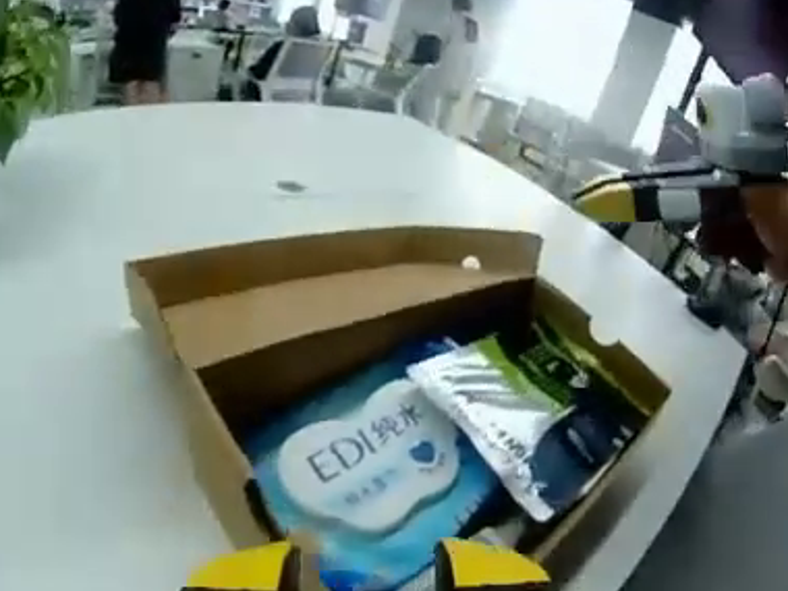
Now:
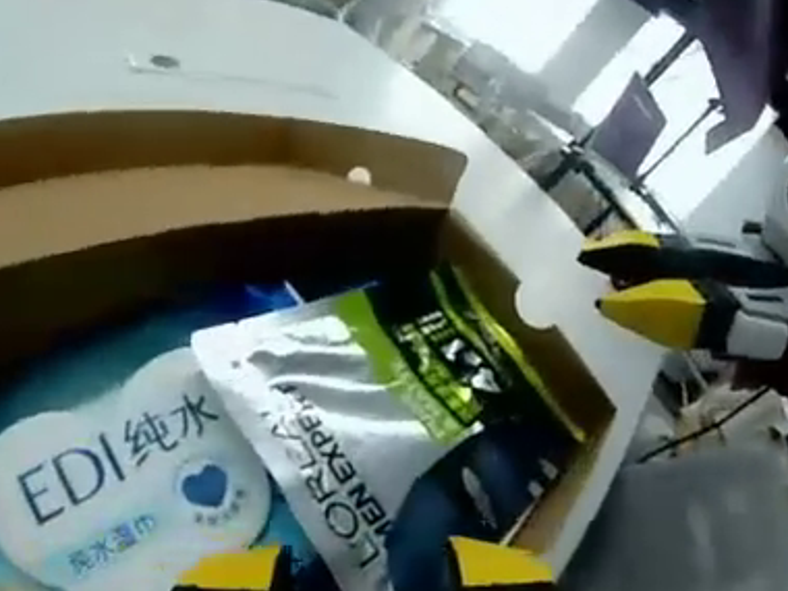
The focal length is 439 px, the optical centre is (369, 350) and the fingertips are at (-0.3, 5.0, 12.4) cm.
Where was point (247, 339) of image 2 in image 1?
[435, 369]
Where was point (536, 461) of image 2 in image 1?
[617, 426]
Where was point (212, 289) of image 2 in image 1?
[403, 344]
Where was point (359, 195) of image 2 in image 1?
[475, 278]
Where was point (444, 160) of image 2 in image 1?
[526, 242]
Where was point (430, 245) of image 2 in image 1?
[527, 304]
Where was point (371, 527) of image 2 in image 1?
[519, 459]
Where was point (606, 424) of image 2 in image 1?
[663, 401]
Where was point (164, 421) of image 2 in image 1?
[394, 419]
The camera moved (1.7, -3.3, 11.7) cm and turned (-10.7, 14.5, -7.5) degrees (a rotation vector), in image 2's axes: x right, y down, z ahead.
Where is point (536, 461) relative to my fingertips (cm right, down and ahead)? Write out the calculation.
Same point in image 1: (617, 426)
Lens distortion: too large to triangulate
Estimated depth ≈ 18.0 cm
Right of the camera ≈ 7.4 cm
Down from the camera ≈ 4.9 cm
Offset = (right, down, depth) - fingertips = (7.4, 4.9, 18.0) - (-0.3, 5.0, 12.4) = (7.7, -0.1, 5.6) cm
Between the fingers? no
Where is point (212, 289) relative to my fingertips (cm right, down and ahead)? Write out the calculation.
Same point in image 1: (403, 344)
Lens distortion: too large to triangulate
Estimated depth ≈ 16.1 cm
Right of the camera ≈ -6.0 cm
Down from the camera ≈ -2.4 cm
Offset = (right, down, depth) - fingertips = (-6.0, -2.4, 16.1) - (-0.3, 5.0, 12.4) = (-5.7, -7.4, 3.7) cm
Between the fingers? no
